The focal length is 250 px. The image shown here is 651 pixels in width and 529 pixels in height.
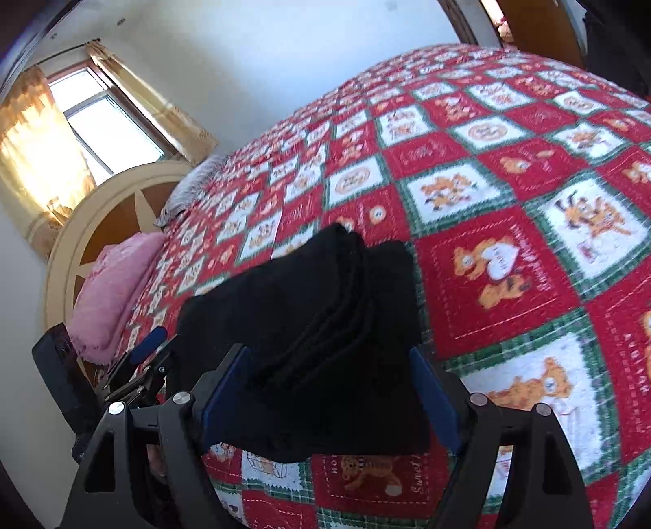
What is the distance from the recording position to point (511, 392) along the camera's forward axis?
95 millimetres

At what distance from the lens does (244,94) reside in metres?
1.781

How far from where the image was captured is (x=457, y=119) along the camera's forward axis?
27.6 centimetres

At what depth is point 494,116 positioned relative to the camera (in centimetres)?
23.2

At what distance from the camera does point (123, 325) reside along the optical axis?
0.641 meters

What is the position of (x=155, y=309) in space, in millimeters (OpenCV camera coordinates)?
(-417, 73, 498)

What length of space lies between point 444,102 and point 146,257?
105.0 centimetres

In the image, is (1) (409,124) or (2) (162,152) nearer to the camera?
(1) (409,124)

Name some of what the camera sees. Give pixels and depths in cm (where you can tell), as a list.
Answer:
- red patchwork quilt [509, 171]: 17.0 cm
- pants [326, 309]
- headboard [81, 228]

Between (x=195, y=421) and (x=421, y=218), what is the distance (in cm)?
20.9

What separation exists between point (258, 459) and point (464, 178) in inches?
12.39

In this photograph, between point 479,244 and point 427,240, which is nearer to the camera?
point 479,244

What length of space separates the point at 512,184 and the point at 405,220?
4.18 inches

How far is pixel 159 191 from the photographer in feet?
4.275

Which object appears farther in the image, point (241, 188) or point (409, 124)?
point (241, 188)

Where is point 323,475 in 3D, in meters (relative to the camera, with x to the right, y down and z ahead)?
(-0.003, 0.136, 0.134)

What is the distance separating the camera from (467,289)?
0.471 ft

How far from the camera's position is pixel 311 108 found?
0.956m
